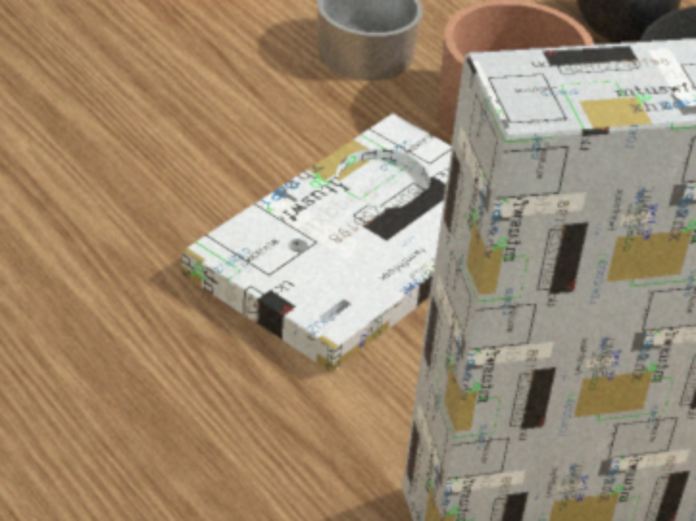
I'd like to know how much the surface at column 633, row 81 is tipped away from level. 0 degrees
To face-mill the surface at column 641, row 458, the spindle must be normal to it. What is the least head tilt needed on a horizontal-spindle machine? 0 degrees
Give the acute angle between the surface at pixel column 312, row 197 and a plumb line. 90 degrees
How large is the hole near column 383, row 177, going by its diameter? 1.4 inches
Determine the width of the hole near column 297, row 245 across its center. 0.3 inches
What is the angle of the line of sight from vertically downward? 49 degrees
